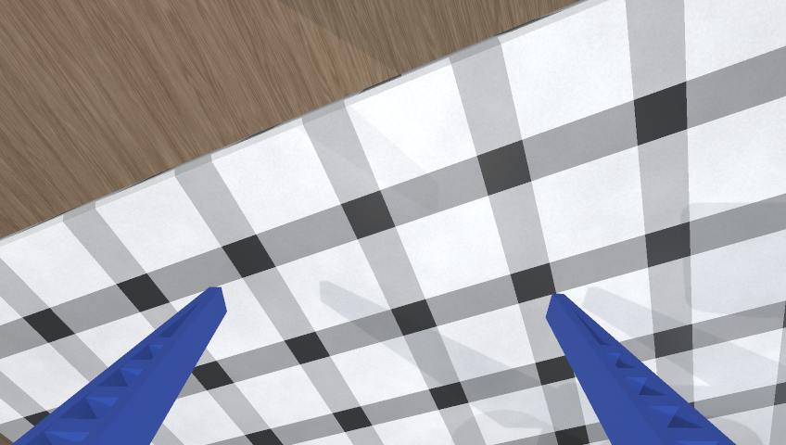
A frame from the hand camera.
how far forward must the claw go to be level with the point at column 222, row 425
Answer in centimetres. 2.6 centimetres.
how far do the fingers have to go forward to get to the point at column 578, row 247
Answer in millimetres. 26 millimetres.
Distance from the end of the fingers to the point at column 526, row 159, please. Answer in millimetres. 67 millimetres.
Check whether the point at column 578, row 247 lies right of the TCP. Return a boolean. True
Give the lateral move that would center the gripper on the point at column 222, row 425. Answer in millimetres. Left: 85 millimetres.
